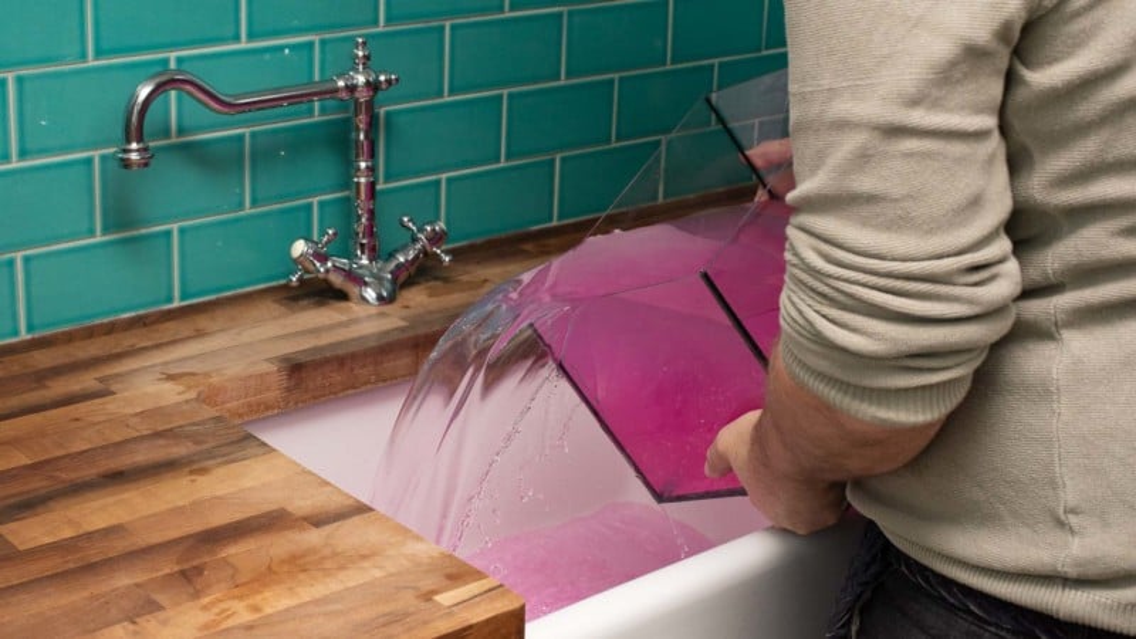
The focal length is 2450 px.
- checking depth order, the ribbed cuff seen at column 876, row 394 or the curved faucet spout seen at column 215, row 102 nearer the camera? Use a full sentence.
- Of the ribbed cuff seen at column 876, row 394 and the curved faucet spout seen at column 215, row 102, the camera is closer to the ribbed cuff.
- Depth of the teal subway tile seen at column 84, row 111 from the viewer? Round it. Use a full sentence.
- Along the camera's viewing axis, the teal subway tile seen at column 84, row 111 is 2.4 metres out.
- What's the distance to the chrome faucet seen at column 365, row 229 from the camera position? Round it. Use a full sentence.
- The camera sees the chrome faucet seen at column 365, row 229 at a depth of 2.7 metres.
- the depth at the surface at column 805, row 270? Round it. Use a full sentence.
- Relative to the camera, the surface at column 805, row 270 sits at a depth of 1.8 metres.
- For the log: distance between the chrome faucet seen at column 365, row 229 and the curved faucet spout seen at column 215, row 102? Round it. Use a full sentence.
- Between the chrome faucet seen at column 365, row 229 and the curved faucet spout seen at column 215, row 102, the distance is 0.3 metres.
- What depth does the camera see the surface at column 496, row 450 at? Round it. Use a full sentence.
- Relative to the camera, the surface at column 496, row 450 sits at a depth of 2.3 metres.
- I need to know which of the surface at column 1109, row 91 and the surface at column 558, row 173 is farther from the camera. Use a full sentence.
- Depth comparison of the surface at column 1109, row 91 and the surface at column 558, row 173: the farther is the surface at column 558, row 173.
